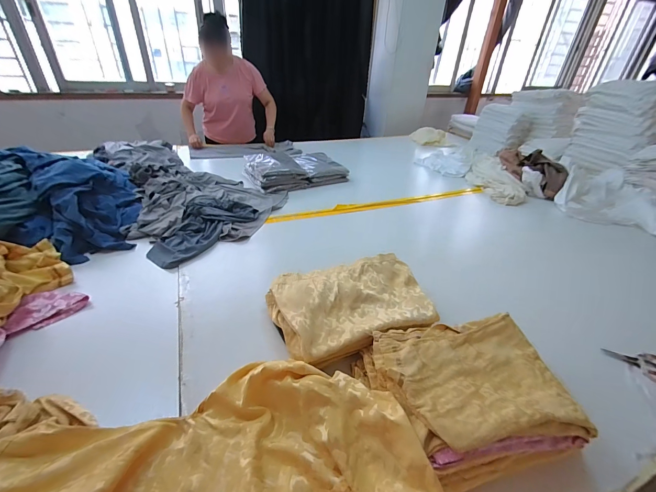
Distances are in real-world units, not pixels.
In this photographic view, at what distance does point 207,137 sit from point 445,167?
168.5 cm

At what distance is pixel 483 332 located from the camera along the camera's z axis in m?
0.705

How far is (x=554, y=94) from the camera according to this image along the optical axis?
2.159 metres

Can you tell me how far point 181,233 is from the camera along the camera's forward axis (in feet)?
3.764

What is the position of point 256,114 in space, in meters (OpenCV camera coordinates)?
(-0.524, -0.969, 2.244)

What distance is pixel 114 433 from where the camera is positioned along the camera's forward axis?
0.564 meters

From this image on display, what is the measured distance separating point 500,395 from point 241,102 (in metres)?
2.228

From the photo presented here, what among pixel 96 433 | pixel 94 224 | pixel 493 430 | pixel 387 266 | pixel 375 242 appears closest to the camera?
pixel 493 430

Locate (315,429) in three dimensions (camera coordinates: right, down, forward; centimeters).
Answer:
(-2.3, 34.5, 57.2)

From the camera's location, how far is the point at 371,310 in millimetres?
783

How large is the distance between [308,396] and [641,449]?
677mm

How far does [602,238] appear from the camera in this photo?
154.1 centimetres

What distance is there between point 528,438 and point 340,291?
46.7cm

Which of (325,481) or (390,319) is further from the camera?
(390,319)

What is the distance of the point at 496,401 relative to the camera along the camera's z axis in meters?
0.561

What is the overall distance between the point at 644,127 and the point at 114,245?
2.665 meters

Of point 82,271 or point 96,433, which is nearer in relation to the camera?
point 96,433

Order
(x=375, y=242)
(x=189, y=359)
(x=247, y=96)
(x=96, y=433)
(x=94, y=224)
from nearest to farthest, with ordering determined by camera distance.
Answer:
1. (x=96, y=433)
2. (x=189, y=359)
3. (x=94, y=224)
4. (x=375, y=242)
5. (x=247, y=96)

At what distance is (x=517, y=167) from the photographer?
1720 millimetres

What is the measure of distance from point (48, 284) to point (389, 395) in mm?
1006

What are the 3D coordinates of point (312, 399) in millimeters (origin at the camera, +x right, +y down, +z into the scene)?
(-30, 298, 591)

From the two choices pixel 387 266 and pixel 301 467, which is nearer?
pixel 301 467

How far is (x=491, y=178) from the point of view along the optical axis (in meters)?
1.754
